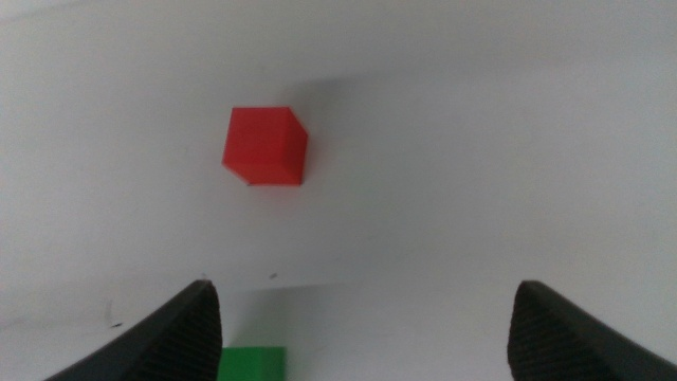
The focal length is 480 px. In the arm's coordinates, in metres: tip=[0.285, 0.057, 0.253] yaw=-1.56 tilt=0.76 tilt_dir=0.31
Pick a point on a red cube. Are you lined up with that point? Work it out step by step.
Red cube: pixel (267, 141)
Going straight down, the gripper lands at: (441, 354)
Error right in the image ~ -0.113 m
Error up in the image ~ 0.149 m
Image right, in the arm's axes = (cos(yaw), sin(yaw)) = (cos(-1.56), sin(-1.56)) = (0.011, -1.000)
Image up, in the arm's axes = (-sin(yaw), cos(yaw)) = (1.000, 0.011)
Move = error right * image right + error up * image up = -0.113 * (0.011, -1.000) + 0.149 * (1.000, 0.011) = (0.148, 0.115) m
New position = tip + move = (0.285, 0.057) + (0.148, 0.115) = (0.433, 0.172) m
Distance to move = sqrt(0.148**2 + 0.115**2) = 0.187 m
Lined up (within 0.02 m)? 0.187 >= 0.02, so no
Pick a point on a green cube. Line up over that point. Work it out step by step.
Green cube: pixel (252, 363)
Going straight down, the gripper lands at: (441, 354)
Error right in the image ~ -0.121 m
Error up in the image ~ -0.008 m
Image right, in the arm's axes = (cos(yaw), sin(yaw)) = (cos(-1.56), sin(-1.56)) = (0.011, -1.000)
Image up, in the arm's axes = (-sin(yaw), cos(yaw)) = (1.000, 0.011)
Move = error right * image right + error up * image up = -0.121 * (0.011, -1.000) + (-0.008) * (1.000, 0.011) = (-0.009, 0.121) m
New position = tip + move = (0.285, 0.057) + (-0.009, 0.121) = (0.276, 0.178) m
Distance to move = sqrt((-0.009)**2 + 0.121**2) = 0.121 m
Already lined up (within 0.02 m)? 0.121 >= 0.02, so no
